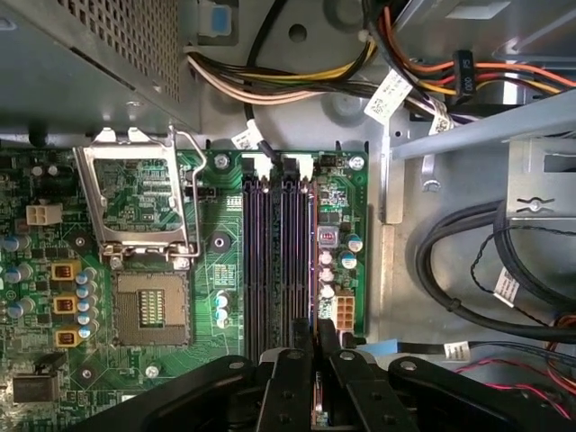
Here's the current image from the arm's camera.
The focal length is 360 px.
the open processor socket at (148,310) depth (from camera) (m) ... 0.195
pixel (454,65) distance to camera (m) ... 0.168
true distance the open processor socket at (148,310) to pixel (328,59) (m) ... 0.170
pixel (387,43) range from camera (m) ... 0.144
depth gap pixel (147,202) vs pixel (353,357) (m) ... 0.073
